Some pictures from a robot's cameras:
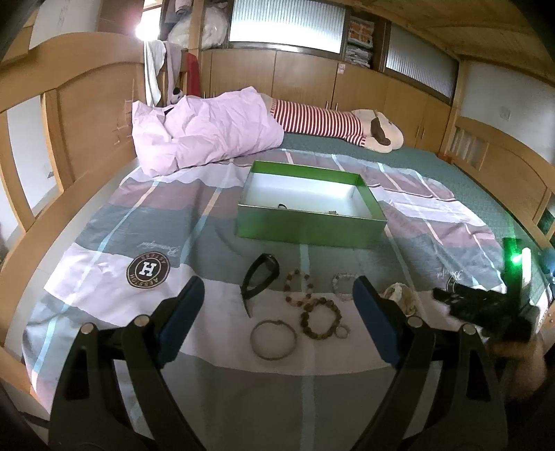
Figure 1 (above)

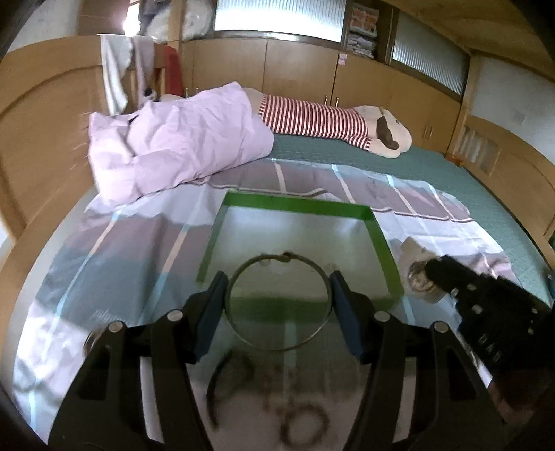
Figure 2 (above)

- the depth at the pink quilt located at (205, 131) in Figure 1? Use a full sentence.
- The pink quilt located at (205, 131) in Figure 1 appears at a camera distance of 60.9 cm.
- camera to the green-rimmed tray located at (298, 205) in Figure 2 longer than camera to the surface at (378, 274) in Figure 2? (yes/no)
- Yes
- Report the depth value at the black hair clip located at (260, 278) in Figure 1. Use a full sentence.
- The black hair clip located at (260, 278) in Figure 1 is at a depth of 32.6 cm.
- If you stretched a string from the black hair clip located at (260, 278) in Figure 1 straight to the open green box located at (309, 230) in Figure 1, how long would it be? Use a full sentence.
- In the real scene, the black hair clip located at (260, 278) in Figure 1 and the open green box located at (309, 230) in Figure 1 are separated by 12.2 cm, point to point.
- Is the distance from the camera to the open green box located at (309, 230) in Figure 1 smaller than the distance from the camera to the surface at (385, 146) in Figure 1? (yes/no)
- Yes
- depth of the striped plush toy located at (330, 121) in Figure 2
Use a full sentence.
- The range from the camera to the striped plush toy located at (330, 121) in Figure 2 is 88.7 cm.
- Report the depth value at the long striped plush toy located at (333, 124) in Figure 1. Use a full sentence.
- Along the camera's viewing axis, the long striped plush toy located at (333, 124) in Figure 1 is 103.3 cm out.
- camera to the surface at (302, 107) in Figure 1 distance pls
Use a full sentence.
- Looking through the camera, the surface at (302, 107) in Figure 1 is about 104.5 cm away.
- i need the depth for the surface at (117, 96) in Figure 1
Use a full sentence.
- The depth of the surface at (117, 96) in Figure 1 is 41.4 cm.
